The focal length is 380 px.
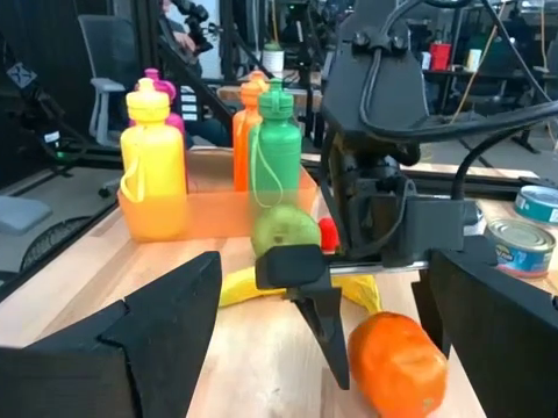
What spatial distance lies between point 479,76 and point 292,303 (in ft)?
13.32

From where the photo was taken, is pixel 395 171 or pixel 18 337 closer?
pixel 395 171

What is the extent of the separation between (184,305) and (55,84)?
11.370ft

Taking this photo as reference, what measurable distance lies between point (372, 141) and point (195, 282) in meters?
0.18

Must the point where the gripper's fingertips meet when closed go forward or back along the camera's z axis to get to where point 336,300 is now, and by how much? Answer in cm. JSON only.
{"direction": "forward", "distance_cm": 14.9}

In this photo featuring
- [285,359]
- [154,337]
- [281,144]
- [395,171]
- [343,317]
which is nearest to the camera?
[154,337]

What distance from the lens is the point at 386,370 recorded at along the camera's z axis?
0.809 ft

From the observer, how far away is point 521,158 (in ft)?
11.34

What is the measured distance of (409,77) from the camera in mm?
223

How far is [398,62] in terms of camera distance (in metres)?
0.23

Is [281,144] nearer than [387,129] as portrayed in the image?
No

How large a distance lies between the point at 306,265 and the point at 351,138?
0.09 meters

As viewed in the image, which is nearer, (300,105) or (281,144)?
(281,144)

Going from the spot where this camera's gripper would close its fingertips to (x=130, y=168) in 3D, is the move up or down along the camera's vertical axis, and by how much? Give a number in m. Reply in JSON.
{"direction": "up", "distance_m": 0.064}

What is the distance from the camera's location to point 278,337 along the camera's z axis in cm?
34.9

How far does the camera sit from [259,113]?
0.49 m

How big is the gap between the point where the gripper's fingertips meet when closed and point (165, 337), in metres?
0.05

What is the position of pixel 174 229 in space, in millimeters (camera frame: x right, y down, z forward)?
(-131, 26, 488)

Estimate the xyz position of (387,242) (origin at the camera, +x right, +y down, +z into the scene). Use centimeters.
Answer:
(7.0, 2.1, 24.1)

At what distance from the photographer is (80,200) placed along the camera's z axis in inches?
103.42

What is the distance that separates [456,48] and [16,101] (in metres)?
3.82

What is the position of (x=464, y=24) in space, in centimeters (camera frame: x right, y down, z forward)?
(177.3, -176.0, 347.4)

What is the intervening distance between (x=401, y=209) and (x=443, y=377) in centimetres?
12.3

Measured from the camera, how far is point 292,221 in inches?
16.63

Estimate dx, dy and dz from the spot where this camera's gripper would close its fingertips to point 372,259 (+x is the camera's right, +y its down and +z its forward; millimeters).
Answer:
(52, 19, 165)

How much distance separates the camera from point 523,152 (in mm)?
3657

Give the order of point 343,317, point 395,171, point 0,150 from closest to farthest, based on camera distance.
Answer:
point 395,171 → point 343,317 → point 0,150
